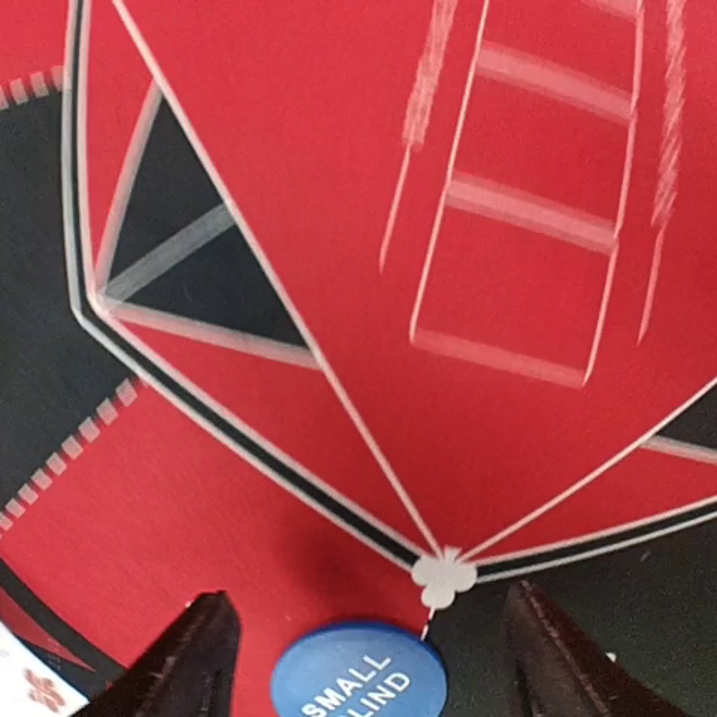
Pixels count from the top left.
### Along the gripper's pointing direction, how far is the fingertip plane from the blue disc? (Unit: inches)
Approximately 0.3 inches.

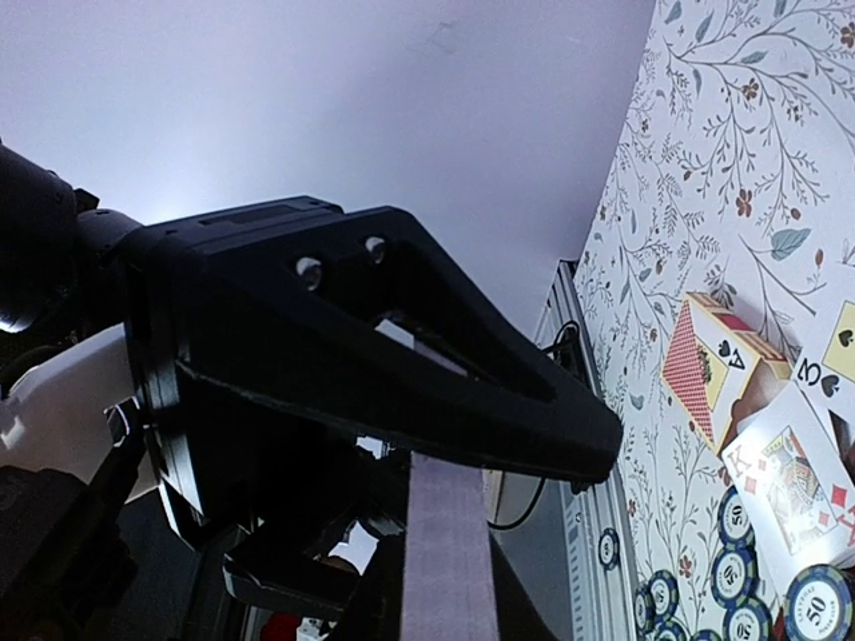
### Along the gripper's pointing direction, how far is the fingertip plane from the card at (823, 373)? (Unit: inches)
Approximately 2.5 inches.

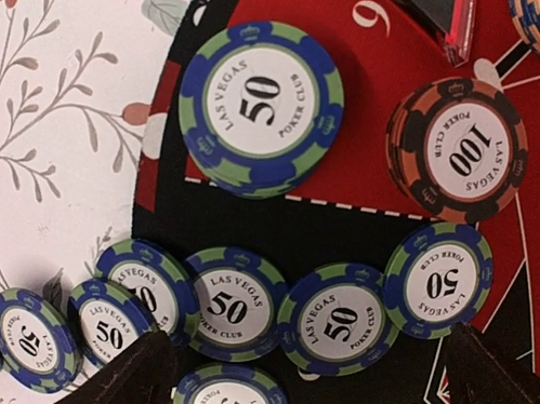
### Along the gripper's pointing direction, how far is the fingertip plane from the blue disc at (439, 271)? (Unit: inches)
Approximately 0.7 inches.

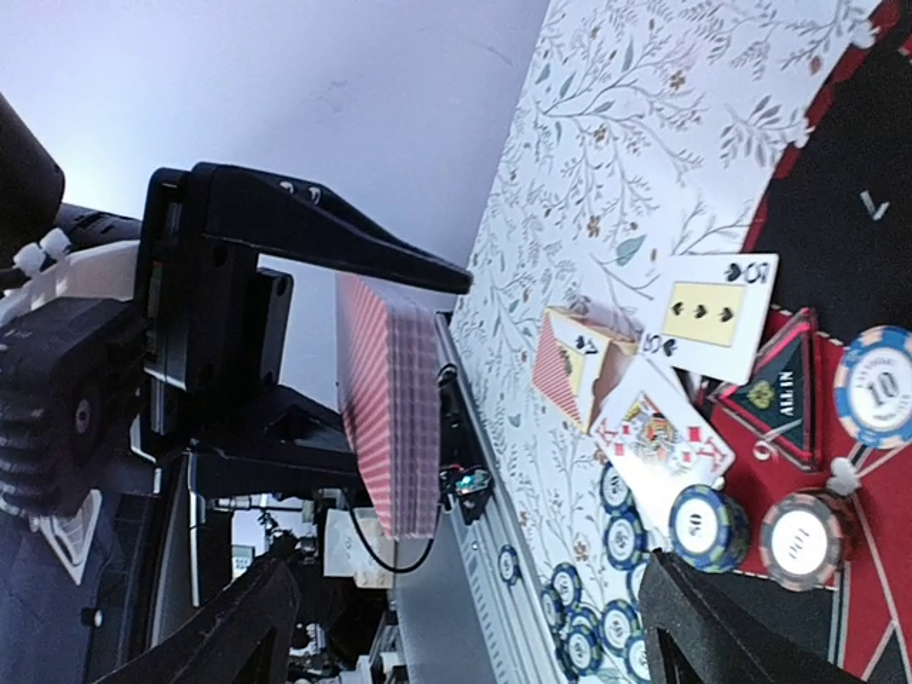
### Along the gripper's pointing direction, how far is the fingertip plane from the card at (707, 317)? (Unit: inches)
Approximately 5.8 inches.

